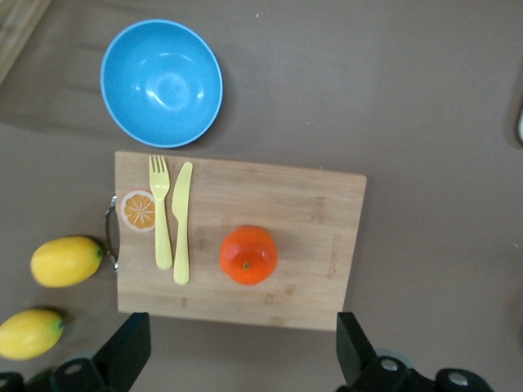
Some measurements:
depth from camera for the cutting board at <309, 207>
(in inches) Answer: 16.9 in.
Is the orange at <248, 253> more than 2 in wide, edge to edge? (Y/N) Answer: Y.
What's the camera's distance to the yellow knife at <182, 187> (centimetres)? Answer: 41.8 cm.
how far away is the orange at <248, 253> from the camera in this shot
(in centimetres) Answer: 38.3 cm.
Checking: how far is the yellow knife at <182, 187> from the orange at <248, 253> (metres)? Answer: 0.125 m.
